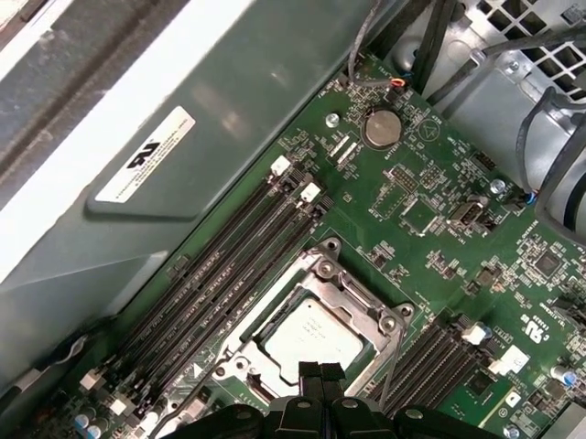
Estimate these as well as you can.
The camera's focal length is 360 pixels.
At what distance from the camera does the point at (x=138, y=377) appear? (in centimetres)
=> 19.9 cm, roughly.
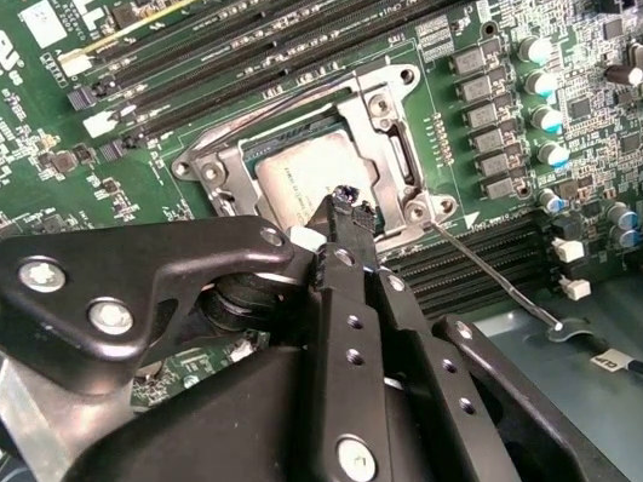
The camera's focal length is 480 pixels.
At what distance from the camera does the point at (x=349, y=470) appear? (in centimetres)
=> 6.3 cm, roughly.
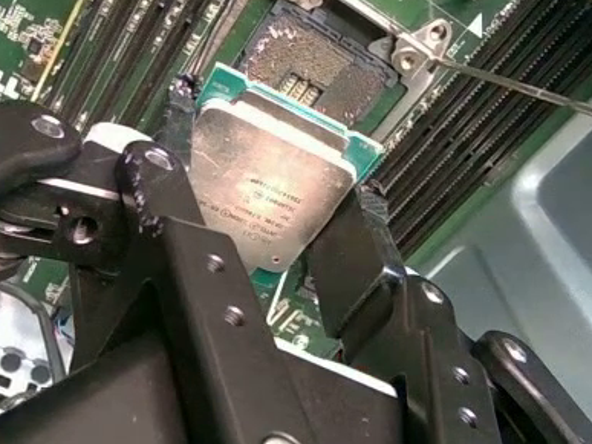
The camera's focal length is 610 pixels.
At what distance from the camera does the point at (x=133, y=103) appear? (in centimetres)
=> 21.3 cm, roughly.
